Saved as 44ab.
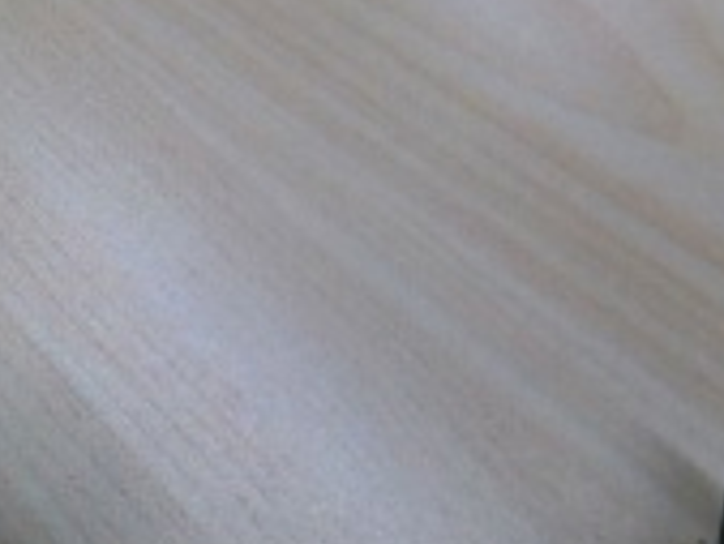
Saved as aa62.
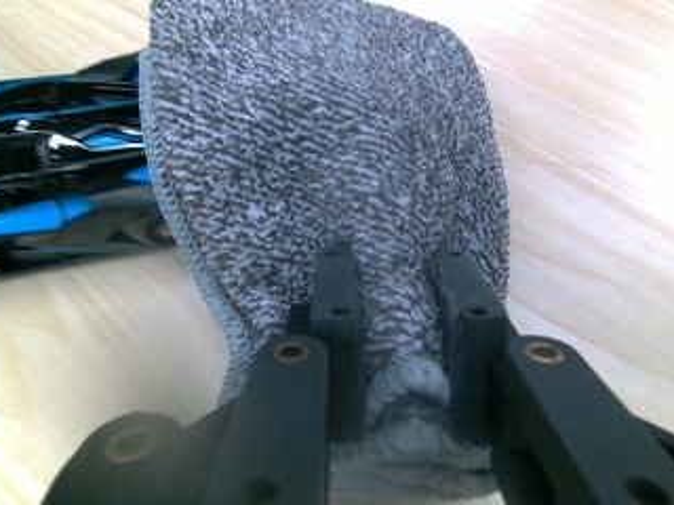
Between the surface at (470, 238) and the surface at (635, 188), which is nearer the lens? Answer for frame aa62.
The surface at (470, 238).
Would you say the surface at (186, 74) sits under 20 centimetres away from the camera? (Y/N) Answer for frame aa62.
Y.
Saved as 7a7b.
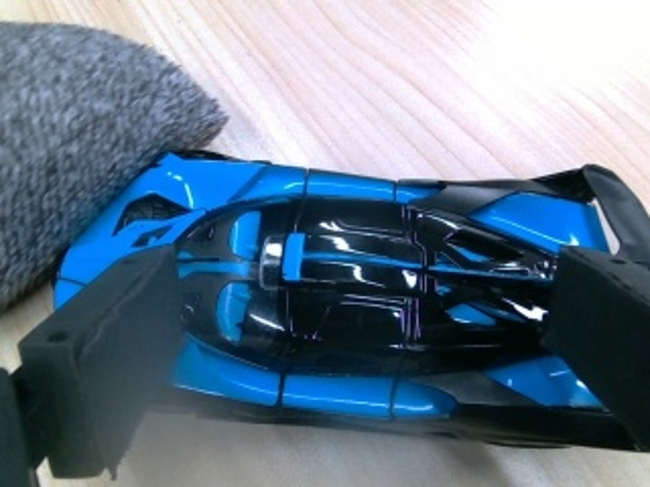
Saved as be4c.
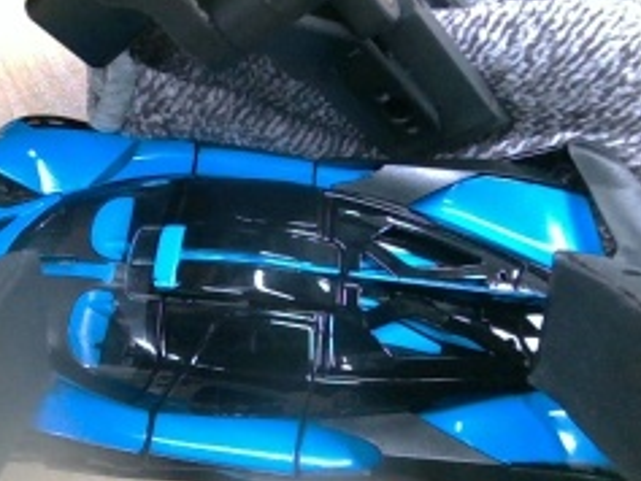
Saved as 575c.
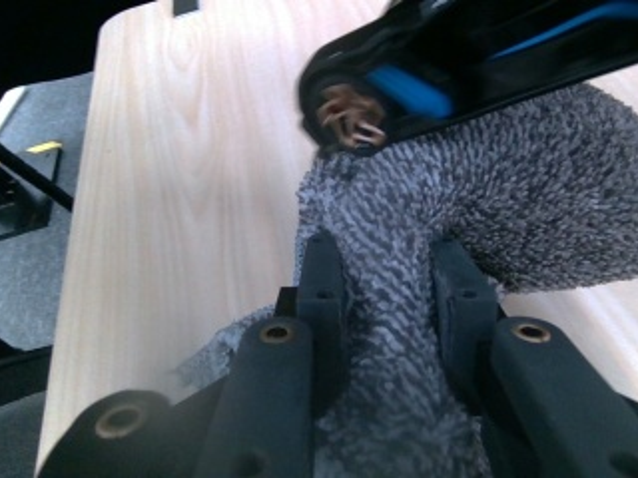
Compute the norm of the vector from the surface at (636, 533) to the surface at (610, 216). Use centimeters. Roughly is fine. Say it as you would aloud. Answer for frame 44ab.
Four centimetres.
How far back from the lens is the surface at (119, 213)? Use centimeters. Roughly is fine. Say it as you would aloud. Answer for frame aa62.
Thirteen centimetres.
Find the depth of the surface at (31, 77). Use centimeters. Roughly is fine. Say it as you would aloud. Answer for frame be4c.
Fifteen centimetres.
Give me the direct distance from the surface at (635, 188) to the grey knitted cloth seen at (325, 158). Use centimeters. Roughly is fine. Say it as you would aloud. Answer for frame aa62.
Twelve centimetres.
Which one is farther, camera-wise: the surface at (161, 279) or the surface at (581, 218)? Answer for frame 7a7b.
The surface at (581, 218).
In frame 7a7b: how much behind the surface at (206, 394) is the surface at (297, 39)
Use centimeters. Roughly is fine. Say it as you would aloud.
Nine centimetres.
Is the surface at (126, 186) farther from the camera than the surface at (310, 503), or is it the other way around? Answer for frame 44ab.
The surface at (126, 186).
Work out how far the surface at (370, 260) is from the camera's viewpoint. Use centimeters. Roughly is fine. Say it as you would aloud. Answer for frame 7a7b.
Ten centimetres.
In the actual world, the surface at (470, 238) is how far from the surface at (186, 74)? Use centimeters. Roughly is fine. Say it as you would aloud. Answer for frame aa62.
Seven centimetres.
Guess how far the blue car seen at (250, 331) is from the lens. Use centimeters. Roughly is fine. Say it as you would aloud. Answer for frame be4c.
Nine centimetres.
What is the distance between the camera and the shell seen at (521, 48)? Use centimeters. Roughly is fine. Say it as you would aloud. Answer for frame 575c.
Seven centimetres.
